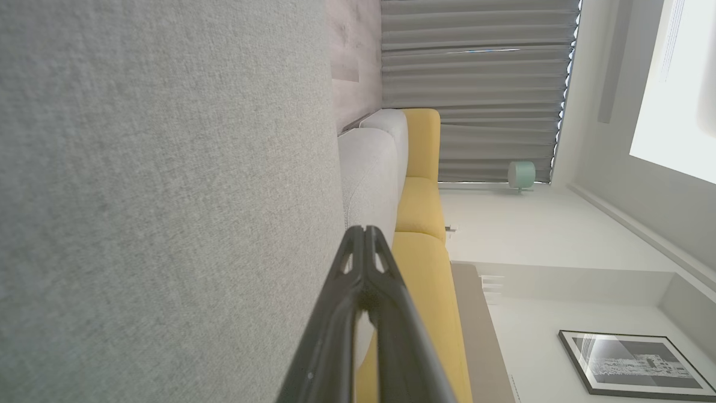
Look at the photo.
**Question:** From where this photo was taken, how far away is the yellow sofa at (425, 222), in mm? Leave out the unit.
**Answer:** 1881

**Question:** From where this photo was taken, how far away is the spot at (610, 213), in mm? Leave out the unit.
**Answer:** 2619

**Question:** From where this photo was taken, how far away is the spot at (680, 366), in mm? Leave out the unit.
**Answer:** 1419

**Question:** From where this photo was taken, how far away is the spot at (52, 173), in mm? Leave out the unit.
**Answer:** 88

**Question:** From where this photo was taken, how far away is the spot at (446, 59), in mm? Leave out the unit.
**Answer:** 3343

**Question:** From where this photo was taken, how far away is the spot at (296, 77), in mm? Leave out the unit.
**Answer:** 250

